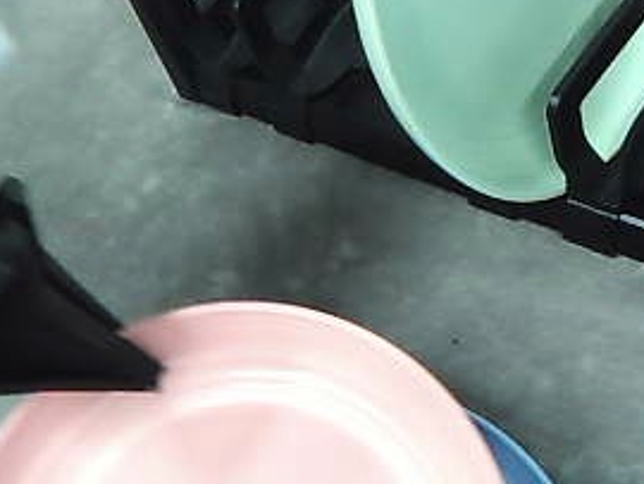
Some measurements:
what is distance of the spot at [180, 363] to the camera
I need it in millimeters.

Measured from the camera, the spot at [180, 363] is 376 millimeters away.

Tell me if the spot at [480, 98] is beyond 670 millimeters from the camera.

no

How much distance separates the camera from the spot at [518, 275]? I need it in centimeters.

Measured from the camera, the spot at [518, 275] is 47.0 centimeters away.

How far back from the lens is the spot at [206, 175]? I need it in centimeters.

The spot at [206, 175] sits 55.6 centimeters from the camera.

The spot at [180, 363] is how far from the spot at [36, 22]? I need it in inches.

From the spot at [36, 22] to the spot at [180, 363] it is 14.5 inches.

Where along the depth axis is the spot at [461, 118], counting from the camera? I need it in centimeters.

The z-distance from the camera to the spot at [461, 118] is 43.9 centimeters.

